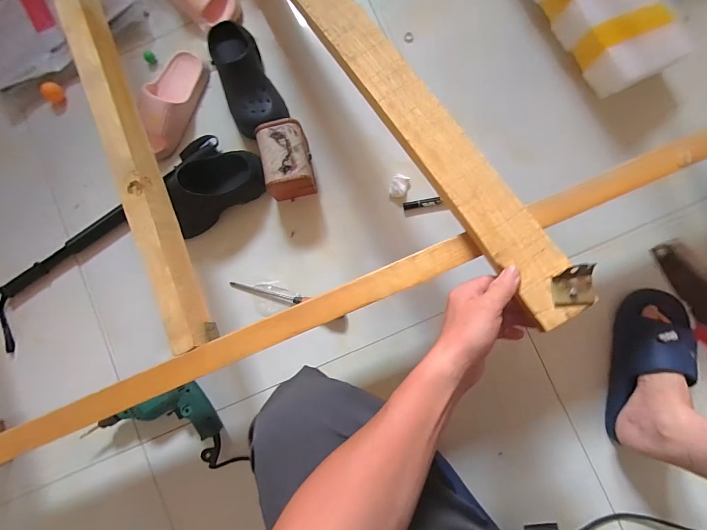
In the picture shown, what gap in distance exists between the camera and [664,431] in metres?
0.57

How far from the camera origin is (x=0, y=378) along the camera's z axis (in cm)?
79.3

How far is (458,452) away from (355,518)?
1.511 ft

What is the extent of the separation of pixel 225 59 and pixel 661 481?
1.15 m

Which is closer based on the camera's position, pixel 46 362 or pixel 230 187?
pixel 230 187

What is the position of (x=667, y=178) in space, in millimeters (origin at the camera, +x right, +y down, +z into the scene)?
(602, -165, 687)

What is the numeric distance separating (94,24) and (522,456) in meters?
1.02

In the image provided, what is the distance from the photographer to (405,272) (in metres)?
0.47

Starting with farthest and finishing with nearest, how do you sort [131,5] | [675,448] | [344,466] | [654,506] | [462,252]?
1. [131,5]
2. [654,506]
3. [675,448]
4. [462,252]
5. [344,466]

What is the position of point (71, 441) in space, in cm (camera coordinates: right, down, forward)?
(-55.2, 34.7, 70.4)

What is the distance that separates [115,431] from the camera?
743 millimetres

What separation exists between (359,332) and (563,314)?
0.40 m

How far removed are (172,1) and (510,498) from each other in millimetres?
1193

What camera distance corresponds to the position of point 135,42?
0.75m

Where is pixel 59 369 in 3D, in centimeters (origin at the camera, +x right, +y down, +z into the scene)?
(-67.2, 24.0, 82.1)

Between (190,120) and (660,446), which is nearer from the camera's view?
(660,446)

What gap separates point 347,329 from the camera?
0.71m

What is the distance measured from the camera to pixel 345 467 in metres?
0.32

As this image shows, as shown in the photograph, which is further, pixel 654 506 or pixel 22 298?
pixel 22 298

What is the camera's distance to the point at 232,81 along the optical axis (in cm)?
67.8

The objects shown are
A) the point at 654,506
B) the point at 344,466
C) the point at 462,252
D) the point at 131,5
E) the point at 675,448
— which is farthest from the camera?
the point at 131,5

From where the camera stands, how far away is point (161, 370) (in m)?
0.47
